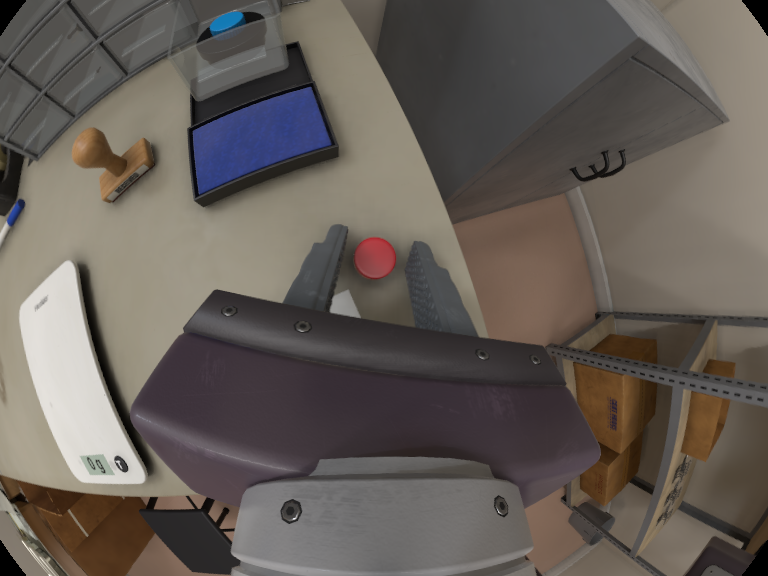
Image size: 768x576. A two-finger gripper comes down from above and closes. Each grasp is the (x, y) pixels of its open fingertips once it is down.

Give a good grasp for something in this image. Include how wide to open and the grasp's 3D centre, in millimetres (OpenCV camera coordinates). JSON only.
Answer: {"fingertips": [[346, 235], [401, 283]], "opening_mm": 50, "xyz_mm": [-7, -19, 189]}

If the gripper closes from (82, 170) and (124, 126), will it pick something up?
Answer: Yes

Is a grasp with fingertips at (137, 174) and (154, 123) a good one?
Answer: No

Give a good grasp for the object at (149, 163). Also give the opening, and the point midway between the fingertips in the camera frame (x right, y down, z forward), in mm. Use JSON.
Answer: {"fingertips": [[83, 190], [122, 122]], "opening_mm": 61, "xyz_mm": [-220, -103, 116]}

